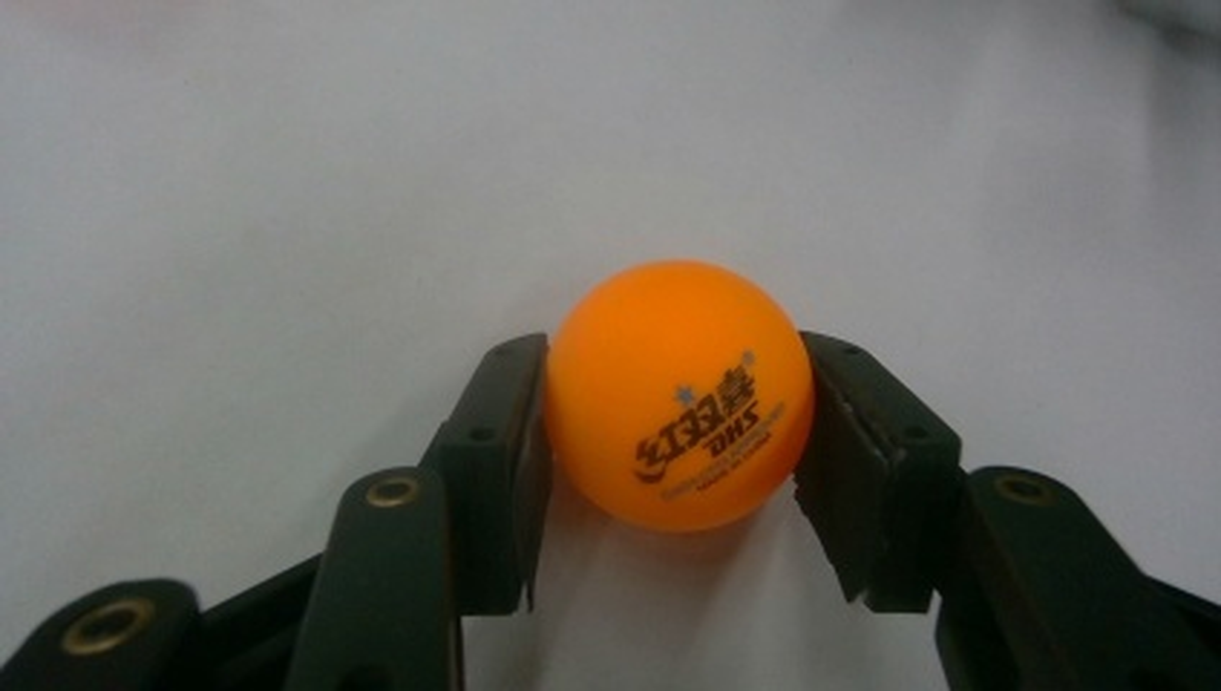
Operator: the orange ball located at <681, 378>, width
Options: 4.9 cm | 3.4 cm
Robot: 3.4 cm
